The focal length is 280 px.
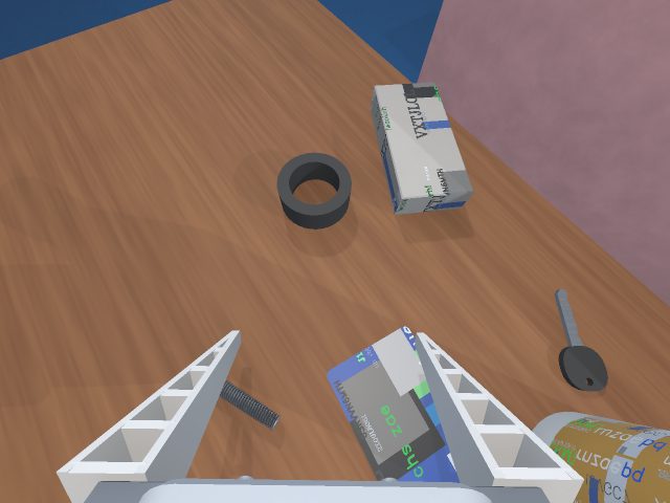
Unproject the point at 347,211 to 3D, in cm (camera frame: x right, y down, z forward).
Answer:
(0.8, -2.8, 19.1)

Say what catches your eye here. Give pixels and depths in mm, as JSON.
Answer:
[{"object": "card", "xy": [394, 411], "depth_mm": 146}, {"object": "key", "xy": [578, 355], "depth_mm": 157}, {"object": "bolt", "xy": [249, 406], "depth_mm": 138}, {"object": "box", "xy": [418, 149], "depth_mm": 185}]

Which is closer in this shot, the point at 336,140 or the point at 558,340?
the point at 558,340

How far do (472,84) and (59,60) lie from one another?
0.614 m

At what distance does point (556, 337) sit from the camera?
0.536ft

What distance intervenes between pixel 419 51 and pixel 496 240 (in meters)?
1.832

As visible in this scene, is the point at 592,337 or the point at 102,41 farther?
the point at 102,41

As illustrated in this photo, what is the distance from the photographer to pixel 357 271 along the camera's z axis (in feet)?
0.573

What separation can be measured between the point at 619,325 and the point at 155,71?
38.3 cm

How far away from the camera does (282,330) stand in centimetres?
16.0

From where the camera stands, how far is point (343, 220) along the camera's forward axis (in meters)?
0.188

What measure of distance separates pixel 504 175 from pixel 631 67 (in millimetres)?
355

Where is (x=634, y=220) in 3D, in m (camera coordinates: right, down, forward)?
(0.486, -0.050, 0.451)

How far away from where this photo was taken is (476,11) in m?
0.470

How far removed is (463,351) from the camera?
15.9 centimetres

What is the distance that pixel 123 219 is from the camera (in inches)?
7.22

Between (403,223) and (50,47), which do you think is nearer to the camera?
(403,223)

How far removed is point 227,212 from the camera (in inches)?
7.39
